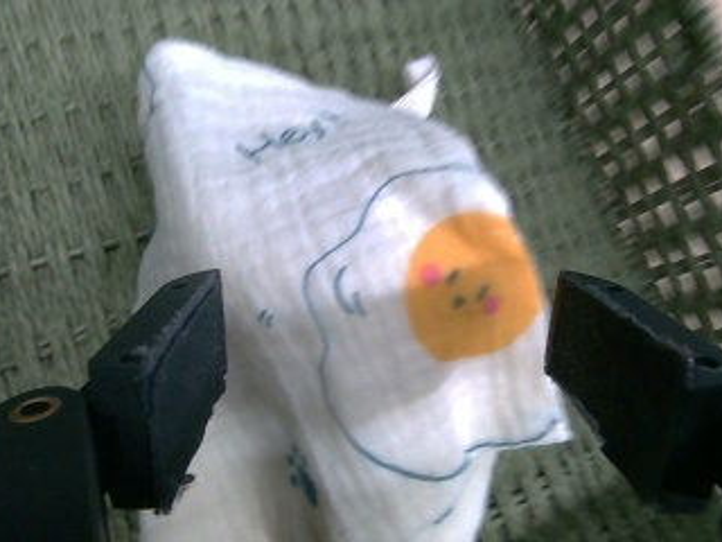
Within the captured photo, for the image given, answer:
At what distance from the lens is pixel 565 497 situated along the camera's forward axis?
18.6cm

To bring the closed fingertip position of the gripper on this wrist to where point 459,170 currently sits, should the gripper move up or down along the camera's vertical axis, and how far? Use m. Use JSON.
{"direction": "up", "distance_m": 0.032}

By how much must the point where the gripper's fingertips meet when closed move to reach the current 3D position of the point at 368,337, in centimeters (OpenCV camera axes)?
(-0.4, 0.8, 0.2)

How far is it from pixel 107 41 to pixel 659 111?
19.9 centimetres

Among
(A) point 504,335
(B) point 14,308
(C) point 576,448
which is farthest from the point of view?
(C) point 576,448

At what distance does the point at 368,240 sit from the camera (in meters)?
0.116

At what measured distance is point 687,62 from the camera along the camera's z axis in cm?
16.2

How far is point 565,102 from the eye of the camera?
0.697 ft

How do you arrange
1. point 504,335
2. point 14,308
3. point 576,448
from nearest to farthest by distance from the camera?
point 504,335, point 14,308, point 576,448

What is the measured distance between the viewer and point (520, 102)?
21.2cm

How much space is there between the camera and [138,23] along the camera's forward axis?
0.175 m

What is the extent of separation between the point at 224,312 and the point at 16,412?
0.049 meters

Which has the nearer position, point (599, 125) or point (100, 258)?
point (100, 258)

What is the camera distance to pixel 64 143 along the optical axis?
16.1 cm

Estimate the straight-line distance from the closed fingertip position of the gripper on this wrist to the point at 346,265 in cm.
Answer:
1.3

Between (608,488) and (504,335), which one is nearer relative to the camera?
(504,335)

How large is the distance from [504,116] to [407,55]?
48 mm

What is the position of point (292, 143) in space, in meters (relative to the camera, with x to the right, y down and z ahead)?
(-0.019, -0.034, 0.131)

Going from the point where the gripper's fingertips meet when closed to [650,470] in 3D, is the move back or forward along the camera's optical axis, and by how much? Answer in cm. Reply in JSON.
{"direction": "back", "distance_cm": 4.1}

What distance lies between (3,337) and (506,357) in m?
0.147

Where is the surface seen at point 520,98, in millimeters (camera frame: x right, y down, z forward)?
(68, -74, 213)

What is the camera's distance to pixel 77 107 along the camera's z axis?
16.4cm

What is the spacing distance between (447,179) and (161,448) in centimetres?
8.5

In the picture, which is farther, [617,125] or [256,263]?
[617,125]

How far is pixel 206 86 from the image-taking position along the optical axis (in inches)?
5.27

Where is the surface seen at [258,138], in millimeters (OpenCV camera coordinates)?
(-28, -36, 131)

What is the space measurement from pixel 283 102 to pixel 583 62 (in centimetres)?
13.0
